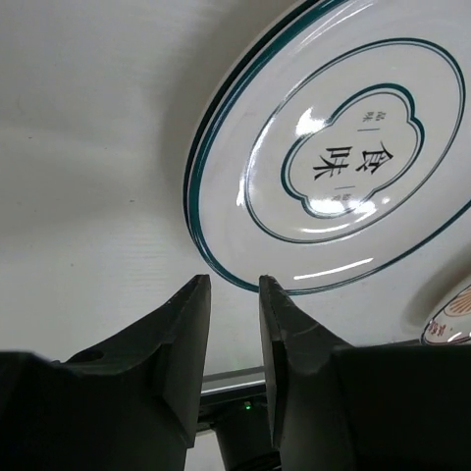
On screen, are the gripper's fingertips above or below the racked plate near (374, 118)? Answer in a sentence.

In the picture, the gripper's fingertips are below the racked plate near (374, 118).

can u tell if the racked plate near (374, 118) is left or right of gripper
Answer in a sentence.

For the racked plate near (374, 118), it's right.

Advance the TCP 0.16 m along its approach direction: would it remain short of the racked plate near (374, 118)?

No

